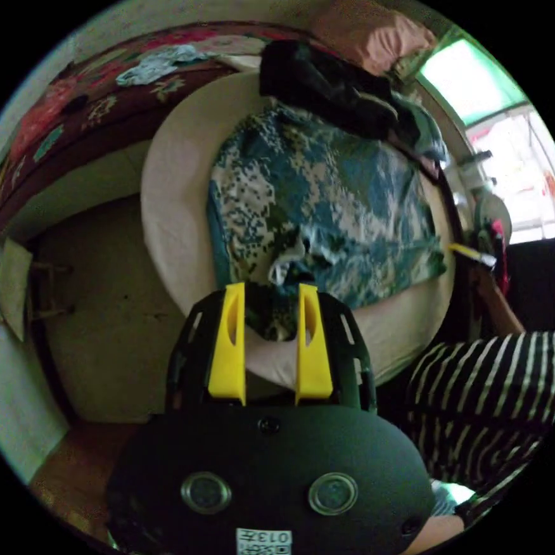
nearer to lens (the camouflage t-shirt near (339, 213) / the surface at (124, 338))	The camouflage t-shirt near (339, 213).
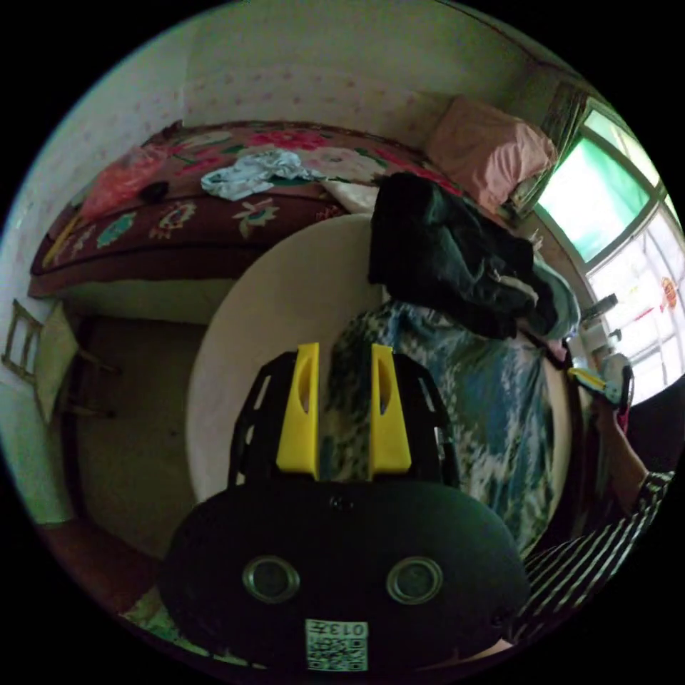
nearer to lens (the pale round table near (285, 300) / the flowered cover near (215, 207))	The pale round table.
